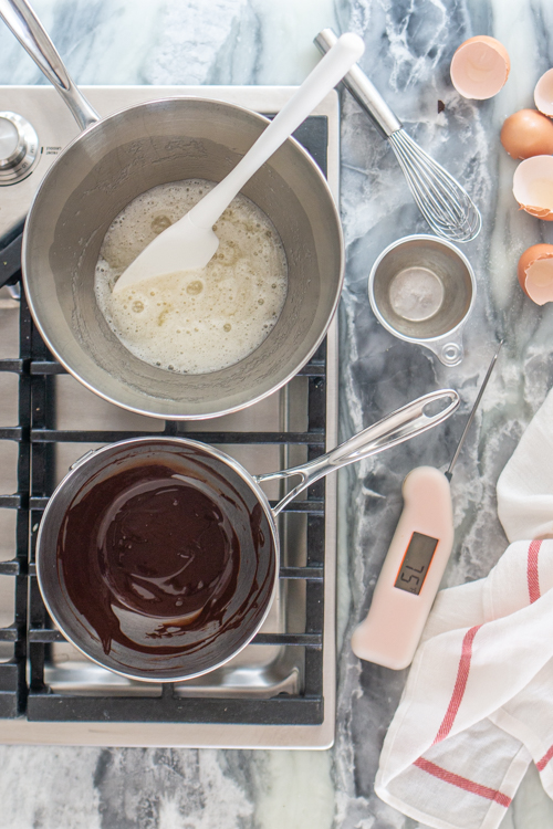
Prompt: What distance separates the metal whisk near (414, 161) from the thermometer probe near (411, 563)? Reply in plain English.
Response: I'd say 317 mm.

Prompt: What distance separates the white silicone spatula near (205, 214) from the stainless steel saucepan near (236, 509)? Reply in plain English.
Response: I'd say 203 mm.

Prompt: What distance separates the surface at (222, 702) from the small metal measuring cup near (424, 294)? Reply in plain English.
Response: I'd say 347 mm.

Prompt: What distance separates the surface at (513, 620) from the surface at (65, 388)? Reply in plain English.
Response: I'd say 382 mm.

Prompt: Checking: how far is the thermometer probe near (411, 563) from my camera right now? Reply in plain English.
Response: It's about 723 mm away.

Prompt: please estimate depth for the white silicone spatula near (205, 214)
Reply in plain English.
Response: Looks like 609 mm.

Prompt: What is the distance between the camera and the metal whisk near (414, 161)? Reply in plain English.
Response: 736 mm, roughly.

